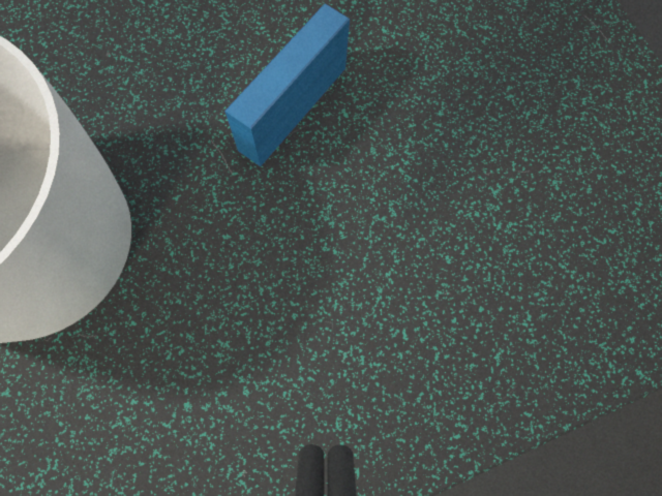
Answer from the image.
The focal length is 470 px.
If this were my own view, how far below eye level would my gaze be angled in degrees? 73
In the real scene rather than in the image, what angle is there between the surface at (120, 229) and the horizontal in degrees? 82
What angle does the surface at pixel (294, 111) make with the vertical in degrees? 0
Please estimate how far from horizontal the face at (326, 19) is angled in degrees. 0
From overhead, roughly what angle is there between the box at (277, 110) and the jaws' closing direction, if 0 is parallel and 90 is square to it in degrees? 54
